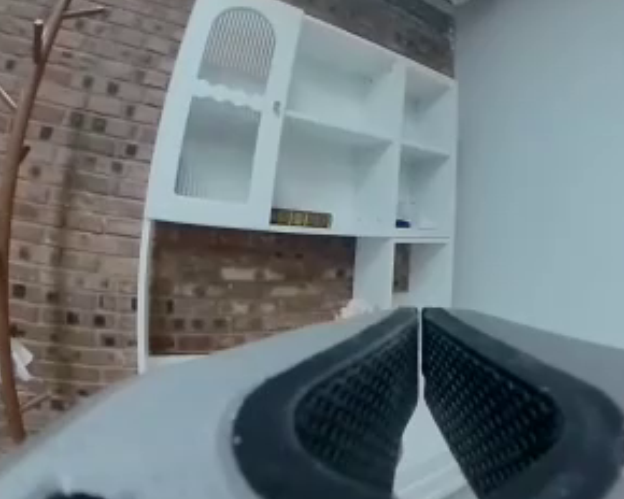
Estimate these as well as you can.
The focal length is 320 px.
[request] I'd like to know the distance between the spot at pixel 461,175 and the spot at pixel 235,33. I need it in cm.
[reply] Around 121cm.
[request] I'd like to know the distance between the spot at pixel 582,276 and the spot at pixel 405,181. I need it in cm.
[reply] Around 81cm.
[request] I'd like to know the distance between the spot at pixel 495,115 and the spot at pixel 594,97. I need it in cm.
[reply] Around 49cm.
